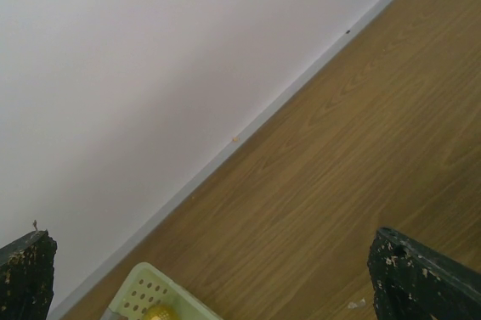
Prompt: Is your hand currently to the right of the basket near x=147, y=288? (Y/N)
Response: Y

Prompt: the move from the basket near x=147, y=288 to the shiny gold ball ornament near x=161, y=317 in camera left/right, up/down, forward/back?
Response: right 0.7 inches, down 1.2 inches, back 0.5 inches

